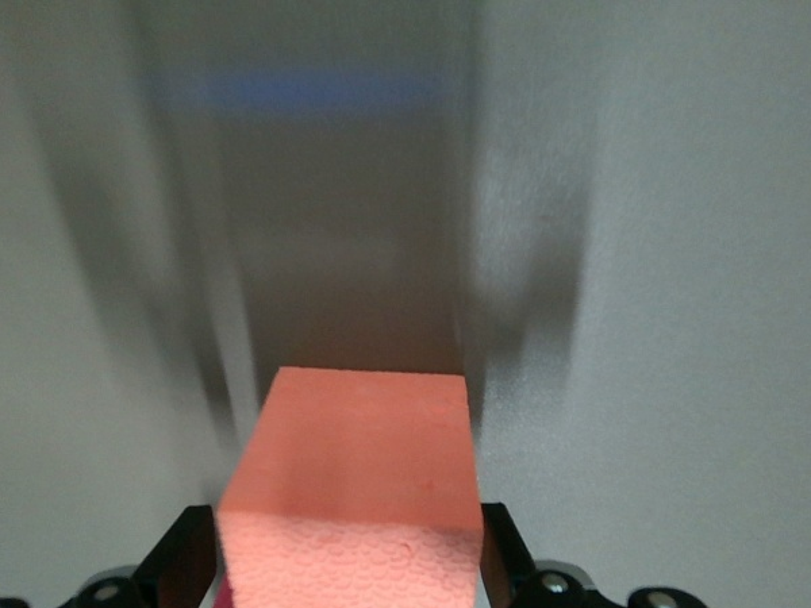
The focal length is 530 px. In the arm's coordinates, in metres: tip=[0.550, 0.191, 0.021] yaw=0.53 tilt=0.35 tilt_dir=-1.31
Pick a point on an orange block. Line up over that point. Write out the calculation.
Orange block: at (349, 520)
Where the gripper would land: (347, 516)
Error right in the image: about 0.007 m
Error up in the image: about 0.040 m
Image right, in the arm's axes = (cos(yaw), sin(yaw)) = (cos(0.53), sin(0.53)) = (0.863, 0.506)
Image up, in the arm's axes = (-sin(yaw), cos(yaw)) = (-0.506, 0.863)
Move = error right * image right + error up * image up = 0.007 * (0.863, 0.506) + 0.040 * (-0.506, 0.863) = (-0.014, 0.038) m
Target = tip + move = (0.550, 0.191) + (-0.014, 0.038) = (0.536, 0.229) m
Distance to move = sqrt((-0.014)^2 + 0.038^2) = 0.040 m
Already lined up (within 0.02 m)? 0.040 >= 0.02, so no
